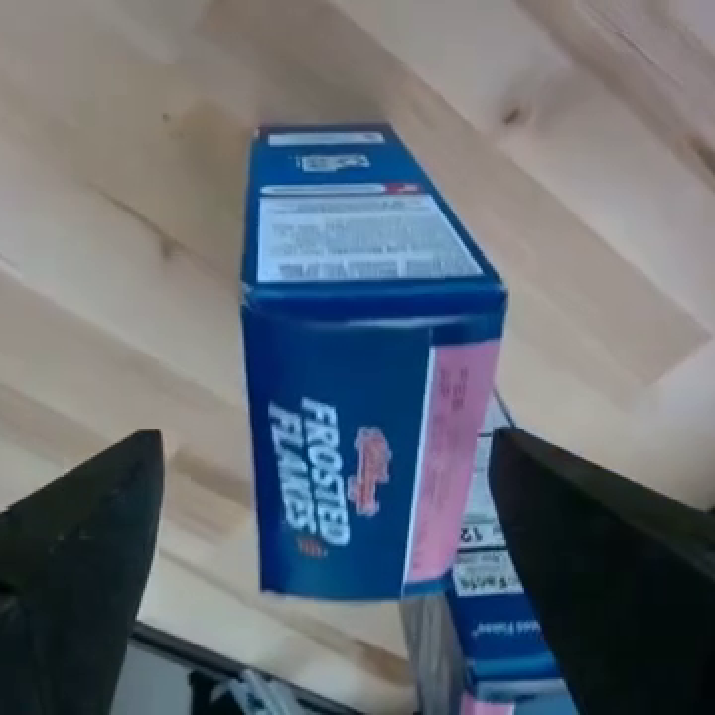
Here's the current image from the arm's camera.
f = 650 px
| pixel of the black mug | no black mug visible |
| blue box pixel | (x=368, y=368) |
